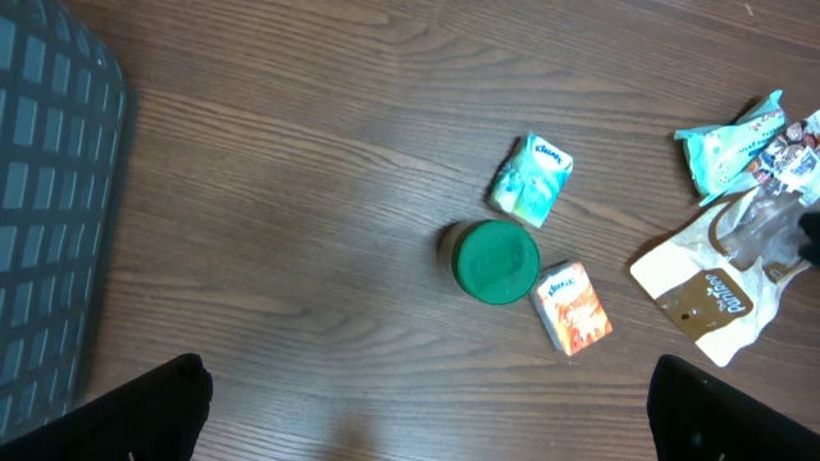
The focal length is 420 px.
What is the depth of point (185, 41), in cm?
36.8
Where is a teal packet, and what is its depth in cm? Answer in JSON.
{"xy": [721, 147], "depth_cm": 39.5}
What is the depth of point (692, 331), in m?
0.42
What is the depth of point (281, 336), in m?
0.38
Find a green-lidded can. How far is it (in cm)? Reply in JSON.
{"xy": [491, 256], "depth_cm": 31.5}
